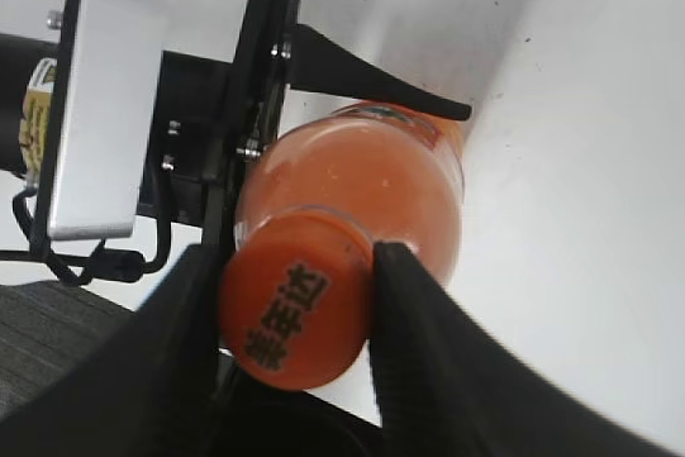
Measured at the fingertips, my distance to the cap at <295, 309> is 1.6 cm.
